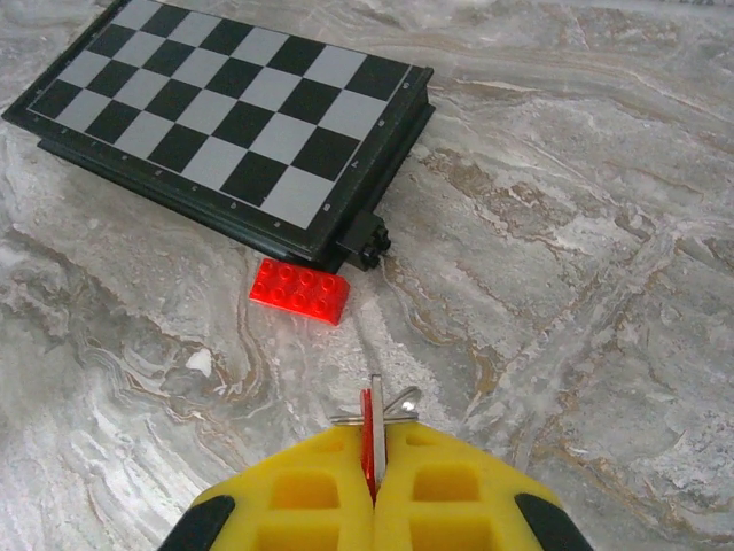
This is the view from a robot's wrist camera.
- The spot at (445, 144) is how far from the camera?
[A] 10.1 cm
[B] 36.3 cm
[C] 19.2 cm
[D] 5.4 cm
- B
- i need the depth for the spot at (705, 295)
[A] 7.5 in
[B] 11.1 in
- B
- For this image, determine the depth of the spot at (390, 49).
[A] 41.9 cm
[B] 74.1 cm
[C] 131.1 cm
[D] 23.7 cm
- A
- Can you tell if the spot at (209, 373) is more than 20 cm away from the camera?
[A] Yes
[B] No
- A
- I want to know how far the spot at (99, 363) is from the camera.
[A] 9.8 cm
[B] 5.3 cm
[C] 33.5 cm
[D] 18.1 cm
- C
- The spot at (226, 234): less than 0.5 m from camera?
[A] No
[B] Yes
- B
